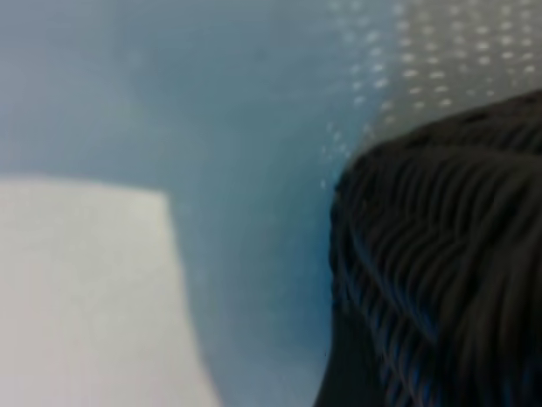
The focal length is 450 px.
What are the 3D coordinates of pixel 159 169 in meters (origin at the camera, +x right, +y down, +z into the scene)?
(-0.033, -0.010, 0.136)

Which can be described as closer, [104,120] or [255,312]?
[104,120]

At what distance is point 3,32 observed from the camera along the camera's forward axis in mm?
103

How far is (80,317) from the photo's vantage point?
0.489ft

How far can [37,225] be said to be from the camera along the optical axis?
0.128 meters

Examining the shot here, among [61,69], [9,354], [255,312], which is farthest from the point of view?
[255,312]

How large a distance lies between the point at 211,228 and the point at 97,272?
0.038 m

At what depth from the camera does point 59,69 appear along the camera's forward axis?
0.112 metres

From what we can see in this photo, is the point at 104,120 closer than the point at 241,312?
Yes

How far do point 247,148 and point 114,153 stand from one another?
0.134 ft

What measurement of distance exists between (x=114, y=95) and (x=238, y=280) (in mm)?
83

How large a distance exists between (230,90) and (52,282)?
78mm

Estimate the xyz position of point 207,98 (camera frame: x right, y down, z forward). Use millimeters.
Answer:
(-19, -31, 132)

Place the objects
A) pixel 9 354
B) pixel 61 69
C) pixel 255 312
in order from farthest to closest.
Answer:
pixel 255 312, pixel 9 354, pixel 61 69

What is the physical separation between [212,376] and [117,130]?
11.6 cm

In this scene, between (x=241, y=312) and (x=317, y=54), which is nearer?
(x=317, y=54)

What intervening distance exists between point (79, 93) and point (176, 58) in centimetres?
2.6

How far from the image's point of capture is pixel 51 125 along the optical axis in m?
0.117

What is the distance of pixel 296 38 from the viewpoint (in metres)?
0.132

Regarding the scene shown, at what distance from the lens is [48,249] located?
133 mm

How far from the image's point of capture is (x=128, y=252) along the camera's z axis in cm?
14.5

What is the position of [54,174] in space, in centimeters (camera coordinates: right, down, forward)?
(-5.8, -0.8, 12.3)

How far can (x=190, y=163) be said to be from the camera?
5.49 inches
